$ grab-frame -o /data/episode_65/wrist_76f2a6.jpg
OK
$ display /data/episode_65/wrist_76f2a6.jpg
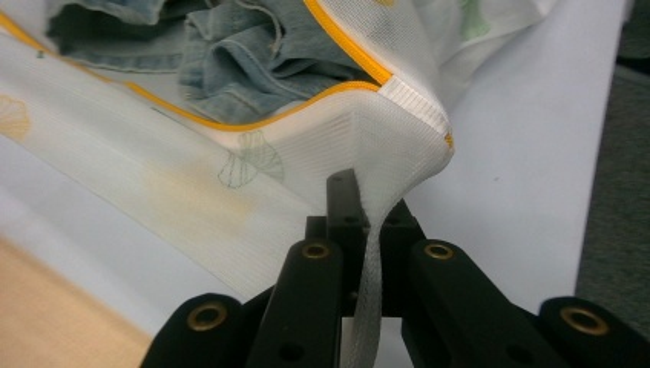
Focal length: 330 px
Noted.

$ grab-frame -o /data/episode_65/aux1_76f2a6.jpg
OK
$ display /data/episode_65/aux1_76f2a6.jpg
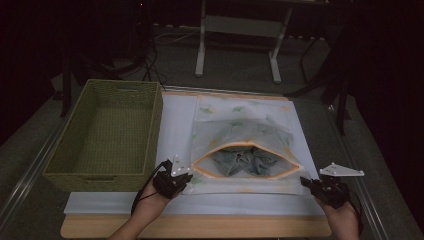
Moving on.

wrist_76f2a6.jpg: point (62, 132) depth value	8.4 in
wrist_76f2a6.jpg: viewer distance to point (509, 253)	7.1 in
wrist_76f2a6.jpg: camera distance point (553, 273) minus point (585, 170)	-1.0 in
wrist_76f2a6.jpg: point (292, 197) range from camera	7.0 in
